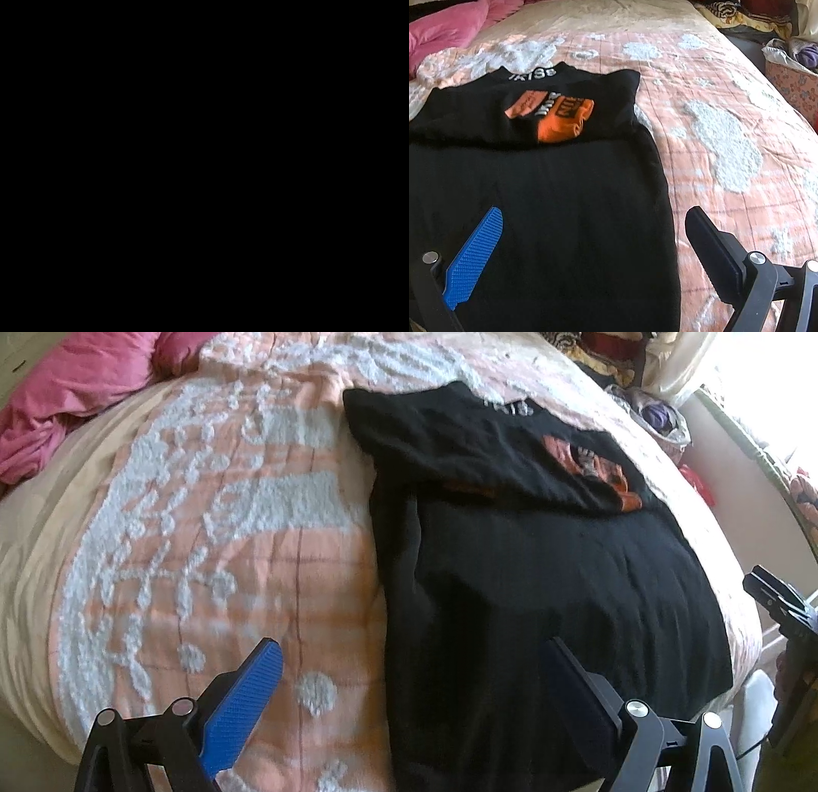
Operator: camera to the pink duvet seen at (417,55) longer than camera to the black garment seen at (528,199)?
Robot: yes
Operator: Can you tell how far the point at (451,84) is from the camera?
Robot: 0.425 meters
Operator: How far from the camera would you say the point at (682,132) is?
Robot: 0.291 meters
